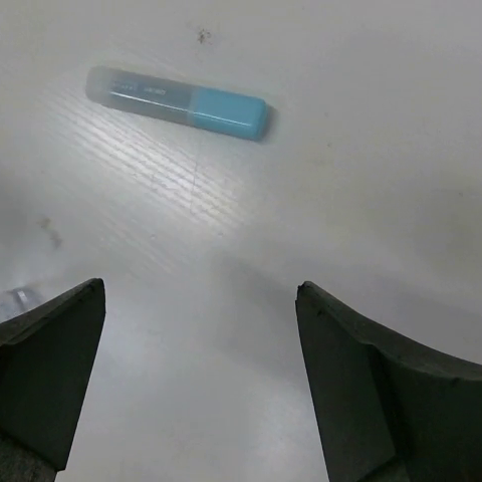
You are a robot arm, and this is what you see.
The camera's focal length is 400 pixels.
The span of the small bottle at (x=202, y=107) from edge to edge is 24mm.
